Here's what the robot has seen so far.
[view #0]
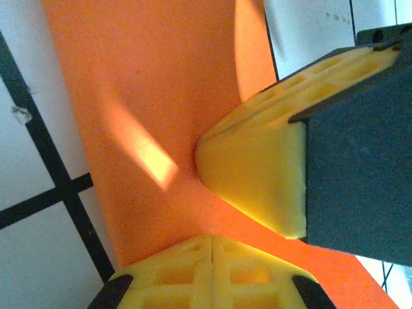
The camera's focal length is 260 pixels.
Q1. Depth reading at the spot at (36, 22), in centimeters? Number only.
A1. 6.1

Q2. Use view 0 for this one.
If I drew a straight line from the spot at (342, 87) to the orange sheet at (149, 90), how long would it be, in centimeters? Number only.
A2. 5.4

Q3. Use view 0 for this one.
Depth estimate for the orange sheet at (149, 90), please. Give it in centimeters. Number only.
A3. 7.9

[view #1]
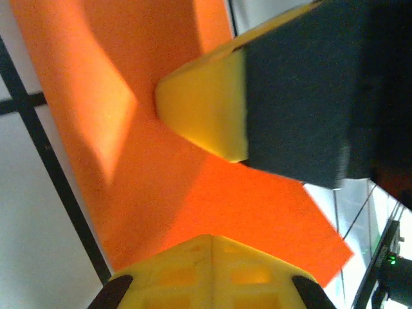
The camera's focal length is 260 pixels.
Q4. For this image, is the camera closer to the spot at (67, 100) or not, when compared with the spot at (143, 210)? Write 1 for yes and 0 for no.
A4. 1

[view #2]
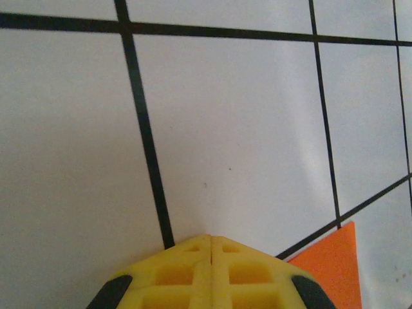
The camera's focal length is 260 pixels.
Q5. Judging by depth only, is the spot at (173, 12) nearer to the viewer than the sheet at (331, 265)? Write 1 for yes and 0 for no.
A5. 1

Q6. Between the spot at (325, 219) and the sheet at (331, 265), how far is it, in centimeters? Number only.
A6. 2.7

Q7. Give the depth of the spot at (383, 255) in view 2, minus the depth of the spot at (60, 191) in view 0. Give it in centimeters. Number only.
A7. 10.7

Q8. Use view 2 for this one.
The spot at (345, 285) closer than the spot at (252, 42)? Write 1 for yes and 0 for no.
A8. 0

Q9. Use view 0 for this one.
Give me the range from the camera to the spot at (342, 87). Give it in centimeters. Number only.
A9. 6.1

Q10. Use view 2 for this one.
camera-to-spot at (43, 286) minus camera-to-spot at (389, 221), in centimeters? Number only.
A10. -11.0

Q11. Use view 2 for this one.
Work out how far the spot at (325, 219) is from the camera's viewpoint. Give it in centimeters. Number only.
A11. 13.6

